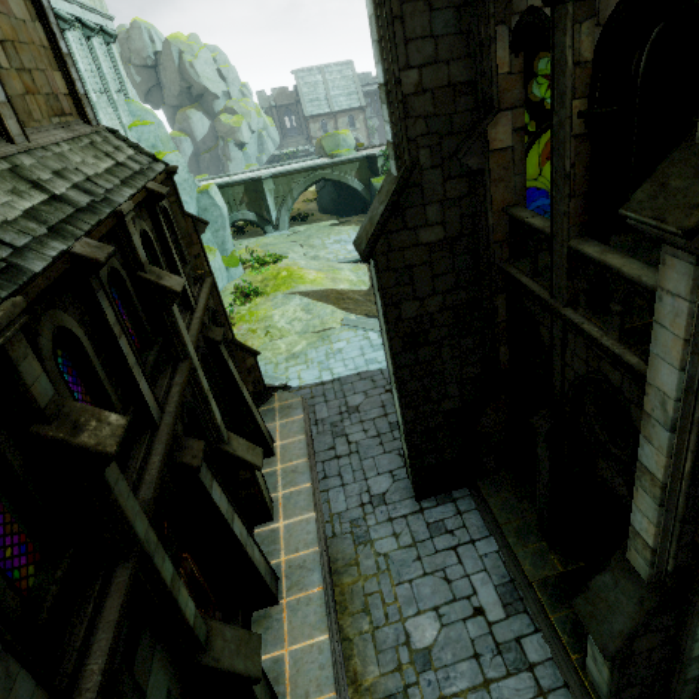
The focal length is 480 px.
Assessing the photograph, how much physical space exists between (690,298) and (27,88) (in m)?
12.3

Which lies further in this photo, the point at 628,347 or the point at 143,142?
the point at 143,142

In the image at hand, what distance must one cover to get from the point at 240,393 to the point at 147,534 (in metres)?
7.75

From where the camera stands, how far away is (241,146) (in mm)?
62985

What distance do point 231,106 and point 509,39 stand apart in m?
62.2

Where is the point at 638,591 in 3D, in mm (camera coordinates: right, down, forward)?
(4458, 3669, 7311)

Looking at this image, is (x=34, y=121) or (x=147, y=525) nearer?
(x=147, y=525)

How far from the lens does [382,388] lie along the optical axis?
18662mm

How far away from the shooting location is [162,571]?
293 inches

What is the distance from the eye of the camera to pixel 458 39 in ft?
26.7

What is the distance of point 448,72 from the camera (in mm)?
8396

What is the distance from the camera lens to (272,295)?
26549 mm

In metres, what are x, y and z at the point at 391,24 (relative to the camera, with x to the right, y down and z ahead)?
(0.75, -5.72, 7.83)

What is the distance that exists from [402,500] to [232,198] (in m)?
30.7

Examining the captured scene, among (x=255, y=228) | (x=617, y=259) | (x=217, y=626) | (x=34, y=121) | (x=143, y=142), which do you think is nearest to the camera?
(x=617, y=259)

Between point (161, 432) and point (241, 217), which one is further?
point (241, 217)

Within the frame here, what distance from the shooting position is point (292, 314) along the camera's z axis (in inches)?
978

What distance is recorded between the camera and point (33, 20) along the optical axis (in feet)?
35.2

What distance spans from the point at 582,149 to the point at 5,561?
9782 millimetres

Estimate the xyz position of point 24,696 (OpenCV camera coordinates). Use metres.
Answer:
(-2.86, 3.05, 4.80)

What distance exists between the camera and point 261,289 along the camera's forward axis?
89.4 ft

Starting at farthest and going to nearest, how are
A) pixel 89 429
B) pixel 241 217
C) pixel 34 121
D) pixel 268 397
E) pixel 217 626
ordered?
pixel 241 217
pixel 268 397
pixel 34 121
pixel 217 626
pixel 89 429

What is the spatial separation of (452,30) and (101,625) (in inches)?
406
